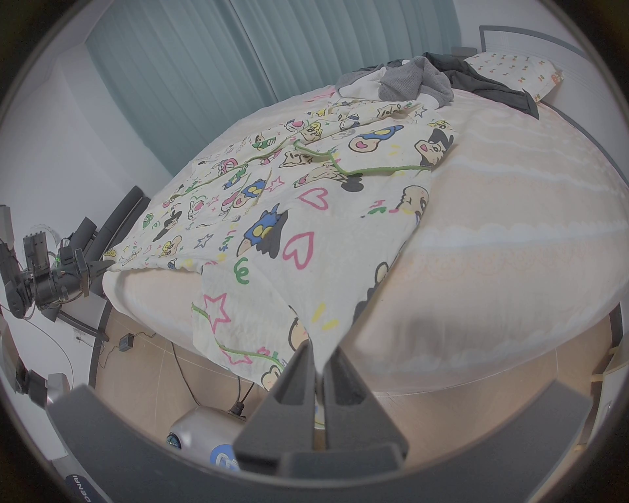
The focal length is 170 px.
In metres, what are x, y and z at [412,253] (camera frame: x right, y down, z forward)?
(0.059, 0.001, 0.092)

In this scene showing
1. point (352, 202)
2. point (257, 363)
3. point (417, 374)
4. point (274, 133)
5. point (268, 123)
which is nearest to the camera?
point (417, 374)

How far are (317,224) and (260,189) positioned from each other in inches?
4.38

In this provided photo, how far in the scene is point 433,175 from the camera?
118 mm

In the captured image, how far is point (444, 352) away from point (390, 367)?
3.0 centimetres

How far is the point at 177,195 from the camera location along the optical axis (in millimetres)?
304

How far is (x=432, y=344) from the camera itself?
0.07m

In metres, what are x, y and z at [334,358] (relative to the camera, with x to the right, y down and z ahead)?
(0.009, 0.048, 0.068)

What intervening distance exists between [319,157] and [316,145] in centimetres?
6.4

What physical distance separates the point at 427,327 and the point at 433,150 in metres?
0.15

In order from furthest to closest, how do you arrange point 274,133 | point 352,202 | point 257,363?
point 274,133 > point 352,202 > point 257,363

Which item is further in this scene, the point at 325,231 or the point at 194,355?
the point at 194,355

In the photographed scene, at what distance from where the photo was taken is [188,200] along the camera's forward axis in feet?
0.86

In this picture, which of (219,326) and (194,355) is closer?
(219,326)

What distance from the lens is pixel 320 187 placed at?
5.02 inches

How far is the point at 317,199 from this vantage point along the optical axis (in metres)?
0.12

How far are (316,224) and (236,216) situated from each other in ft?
0.34

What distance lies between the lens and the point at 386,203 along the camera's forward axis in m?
0.11

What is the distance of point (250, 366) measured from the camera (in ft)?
0.32

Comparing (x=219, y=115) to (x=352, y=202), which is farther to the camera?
(x=219, y=115)

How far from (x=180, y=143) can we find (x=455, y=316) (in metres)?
2.42

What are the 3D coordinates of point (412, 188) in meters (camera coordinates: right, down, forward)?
(0.073, -0.047, 0.111)

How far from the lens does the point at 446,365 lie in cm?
6.8
